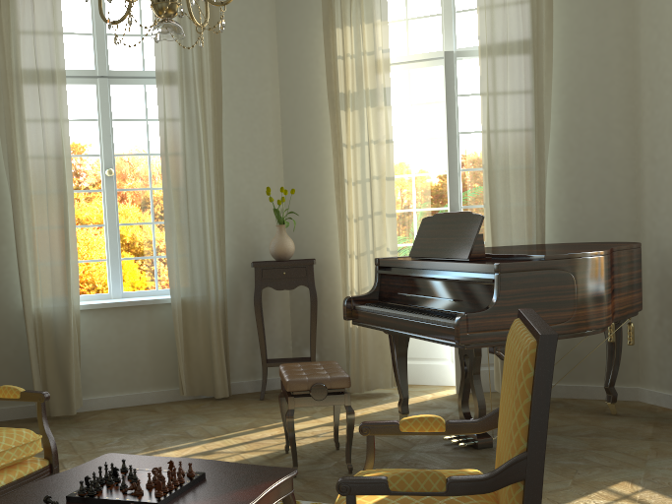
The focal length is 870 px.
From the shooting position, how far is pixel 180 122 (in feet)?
22.9

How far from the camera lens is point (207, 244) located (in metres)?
7.01

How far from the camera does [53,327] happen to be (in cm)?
658

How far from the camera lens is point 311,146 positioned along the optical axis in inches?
290

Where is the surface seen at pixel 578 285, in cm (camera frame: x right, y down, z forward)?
(130, 18, 476)

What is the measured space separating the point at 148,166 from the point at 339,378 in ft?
10.9

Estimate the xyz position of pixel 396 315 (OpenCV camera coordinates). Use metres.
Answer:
(0.36, 0.38, 5.29)

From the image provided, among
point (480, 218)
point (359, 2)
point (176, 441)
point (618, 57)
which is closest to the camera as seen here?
point (480, 218)

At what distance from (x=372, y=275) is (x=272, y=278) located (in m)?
0.81

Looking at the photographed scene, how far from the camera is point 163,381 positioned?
7.10 meters

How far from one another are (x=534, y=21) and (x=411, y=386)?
9.99ft

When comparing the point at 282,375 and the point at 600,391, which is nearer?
the point at 282,375

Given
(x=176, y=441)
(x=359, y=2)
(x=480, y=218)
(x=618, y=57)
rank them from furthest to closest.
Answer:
(x=359, y=2) → (x=618, y=57) → (x=176, y=441) → (x=480, y=218)

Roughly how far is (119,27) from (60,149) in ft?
4.39

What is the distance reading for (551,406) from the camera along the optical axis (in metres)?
6.42

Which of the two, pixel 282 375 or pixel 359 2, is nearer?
pixel 282 375

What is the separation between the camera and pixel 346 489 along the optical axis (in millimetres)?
2388

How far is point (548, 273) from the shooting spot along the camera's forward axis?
4.68 meters

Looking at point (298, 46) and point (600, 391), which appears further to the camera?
point (298, 46)

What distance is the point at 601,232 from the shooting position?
21.4ft

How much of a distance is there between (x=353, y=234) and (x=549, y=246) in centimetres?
179

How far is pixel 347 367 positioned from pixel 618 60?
122 inches

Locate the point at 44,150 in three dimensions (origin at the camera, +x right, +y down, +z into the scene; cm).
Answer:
(-220, -77, 652)
